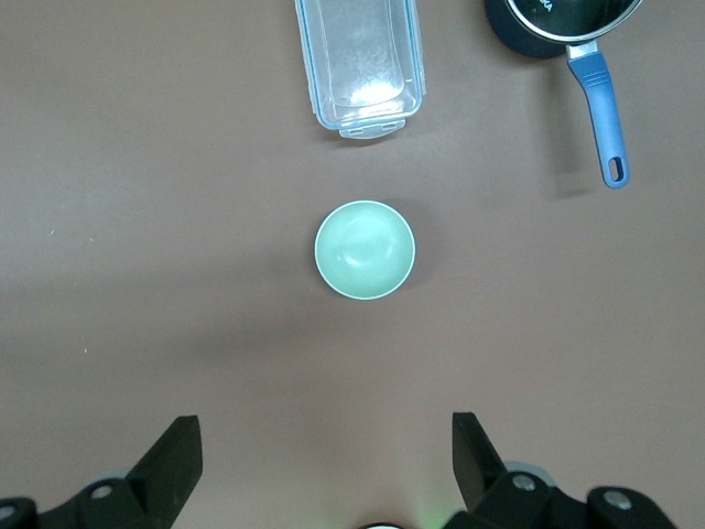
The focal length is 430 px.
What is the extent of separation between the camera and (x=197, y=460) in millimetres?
148

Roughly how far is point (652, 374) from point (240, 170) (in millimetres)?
685

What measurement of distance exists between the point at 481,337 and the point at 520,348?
6.1 centimetres

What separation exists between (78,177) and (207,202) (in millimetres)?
193

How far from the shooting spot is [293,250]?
2.062ft

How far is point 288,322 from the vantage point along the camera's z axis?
0.649 m

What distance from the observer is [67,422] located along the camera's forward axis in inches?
27.30

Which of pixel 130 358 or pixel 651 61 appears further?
pixel 130 358

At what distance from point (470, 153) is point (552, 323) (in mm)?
278

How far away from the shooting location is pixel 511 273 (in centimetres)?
62.1

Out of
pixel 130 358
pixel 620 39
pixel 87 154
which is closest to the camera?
pixel 620 39

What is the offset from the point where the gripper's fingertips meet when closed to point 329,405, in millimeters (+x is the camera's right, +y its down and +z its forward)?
(-29, 158, 506)

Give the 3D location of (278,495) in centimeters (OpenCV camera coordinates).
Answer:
(-12.8, 38.0, 70.2)

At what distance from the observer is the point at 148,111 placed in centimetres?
59.7

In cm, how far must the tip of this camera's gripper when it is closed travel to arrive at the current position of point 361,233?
46.5

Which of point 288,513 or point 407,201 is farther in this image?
point 288,513

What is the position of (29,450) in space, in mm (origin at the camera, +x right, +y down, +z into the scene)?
(-544, 307, 705)

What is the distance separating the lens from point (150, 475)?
0.376 ft

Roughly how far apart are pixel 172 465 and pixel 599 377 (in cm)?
68.0

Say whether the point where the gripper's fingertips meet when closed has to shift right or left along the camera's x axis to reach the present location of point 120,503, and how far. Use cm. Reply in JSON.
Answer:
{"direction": "left", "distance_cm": 4.4}

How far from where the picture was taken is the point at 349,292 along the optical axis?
1.992ft

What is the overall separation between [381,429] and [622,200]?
19.34 inches

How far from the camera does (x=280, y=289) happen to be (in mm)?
640

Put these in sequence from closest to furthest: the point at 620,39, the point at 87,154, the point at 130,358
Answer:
the point at 620,39
the point at 87,154
the point at 130,358

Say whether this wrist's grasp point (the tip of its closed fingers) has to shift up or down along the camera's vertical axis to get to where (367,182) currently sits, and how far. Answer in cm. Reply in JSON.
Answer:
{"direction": "up", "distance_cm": 17.9}

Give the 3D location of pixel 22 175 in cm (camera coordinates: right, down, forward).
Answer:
(-48.9, -13.3, 62.1)
